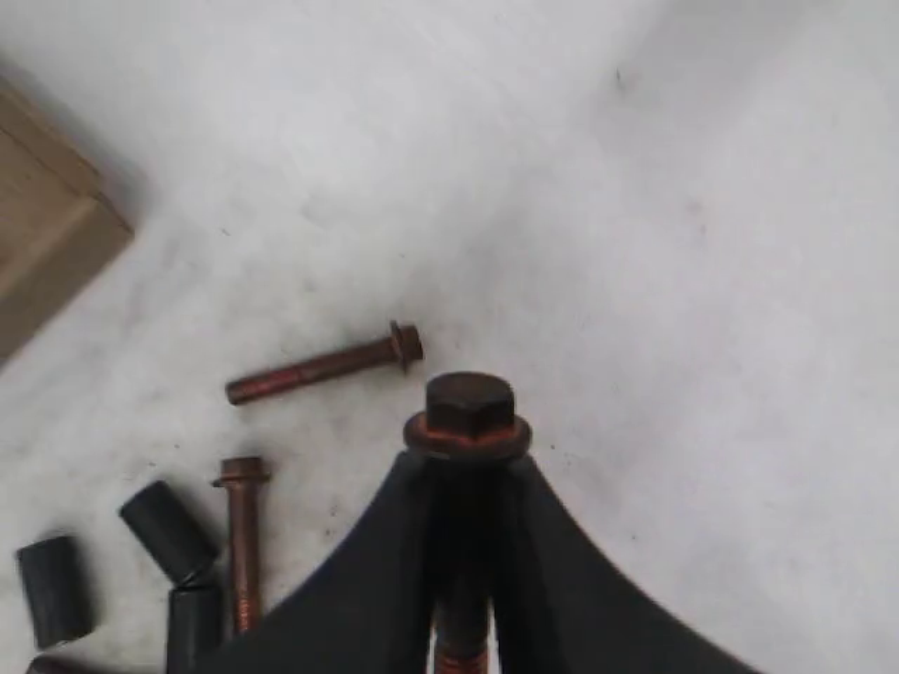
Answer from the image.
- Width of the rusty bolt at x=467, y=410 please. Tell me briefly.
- Width-wise, the rusty bolt at x=467, y=410 comes in at 1.7 cm.
